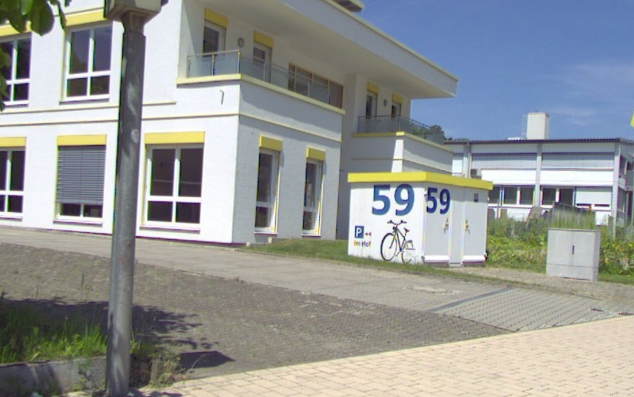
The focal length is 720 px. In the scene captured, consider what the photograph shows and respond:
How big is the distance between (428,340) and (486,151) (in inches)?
1836

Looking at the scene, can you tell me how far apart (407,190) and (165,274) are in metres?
7.02

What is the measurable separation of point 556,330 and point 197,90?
12686 mm

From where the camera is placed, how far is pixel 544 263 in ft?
61.5

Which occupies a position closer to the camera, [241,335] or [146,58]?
[146,58]

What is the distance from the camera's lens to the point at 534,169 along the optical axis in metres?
51.4

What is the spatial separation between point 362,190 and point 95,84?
11.0 metres

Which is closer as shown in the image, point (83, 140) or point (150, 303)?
point (150, 303)

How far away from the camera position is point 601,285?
49.8 feet

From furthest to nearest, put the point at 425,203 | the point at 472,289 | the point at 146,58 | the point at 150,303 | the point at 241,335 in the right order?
the point at 425,203 → the point at 472,289 → the point at 150,303 → the point at 241,335 → the point at 146,58

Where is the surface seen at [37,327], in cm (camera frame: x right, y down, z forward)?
(-253, 112, 633)

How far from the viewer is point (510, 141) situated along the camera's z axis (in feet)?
172

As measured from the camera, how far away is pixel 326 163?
2264cm

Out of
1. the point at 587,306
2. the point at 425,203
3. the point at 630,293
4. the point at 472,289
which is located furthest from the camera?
the point at 425,203

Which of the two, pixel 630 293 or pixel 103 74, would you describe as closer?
pixel 630 293

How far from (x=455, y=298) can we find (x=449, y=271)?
11.6 feet

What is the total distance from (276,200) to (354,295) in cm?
959

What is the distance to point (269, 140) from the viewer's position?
19797mm

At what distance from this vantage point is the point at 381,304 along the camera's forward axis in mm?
9978

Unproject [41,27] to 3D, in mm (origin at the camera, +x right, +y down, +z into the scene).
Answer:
(-1447, -858, 3730)

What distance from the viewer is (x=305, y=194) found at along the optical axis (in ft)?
70.8

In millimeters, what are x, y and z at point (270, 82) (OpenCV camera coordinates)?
(-1296, -3056, 19783)

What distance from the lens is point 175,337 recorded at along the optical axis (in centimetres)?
737
